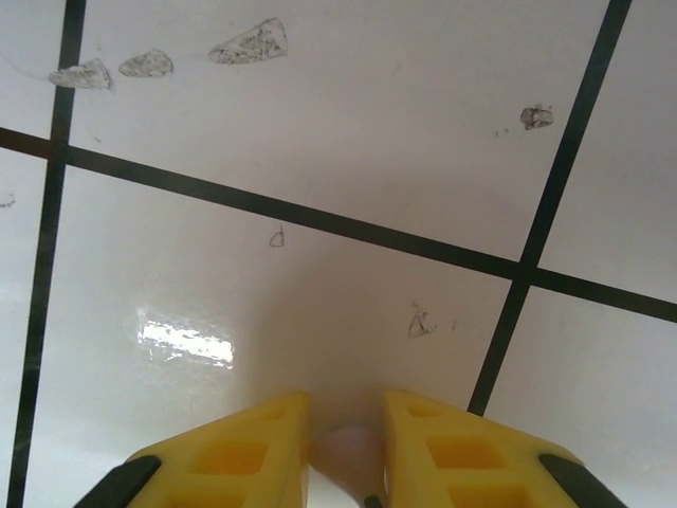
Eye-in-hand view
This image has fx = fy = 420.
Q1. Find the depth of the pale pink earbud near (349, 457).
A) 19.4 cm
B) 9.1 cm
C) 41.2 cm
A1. B

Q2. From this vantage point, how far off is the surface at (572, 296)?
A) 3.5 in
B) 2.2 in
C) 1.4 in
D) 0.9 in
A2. A

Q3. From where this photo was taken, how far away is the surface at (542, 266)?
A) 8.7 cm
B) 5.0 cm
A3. A

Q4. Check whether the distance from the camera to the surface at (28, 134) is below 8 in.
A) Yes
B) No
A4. A

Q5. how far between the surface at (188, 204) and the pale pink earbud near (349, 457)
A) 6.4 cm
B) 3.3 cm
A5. A

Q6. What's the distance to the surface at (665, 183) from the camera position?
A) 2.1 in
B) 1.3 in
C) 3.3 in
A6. C

